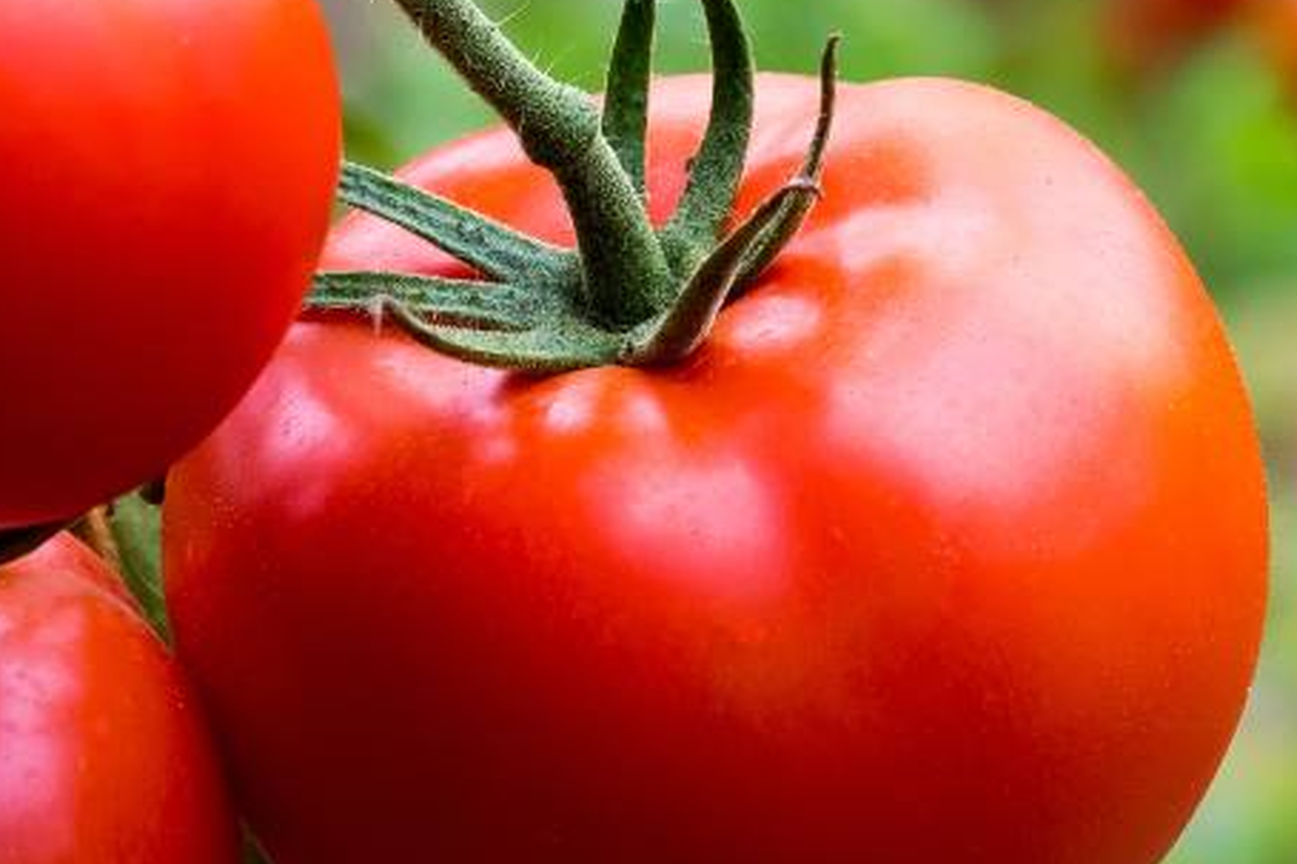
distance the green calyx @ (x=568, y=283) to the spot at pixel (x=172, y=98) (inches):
2
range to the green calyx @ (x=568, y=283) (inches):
16
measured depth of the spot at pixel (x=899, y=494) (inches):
16
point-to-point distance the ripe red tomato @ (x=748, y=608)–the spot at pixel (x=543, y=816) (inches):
1
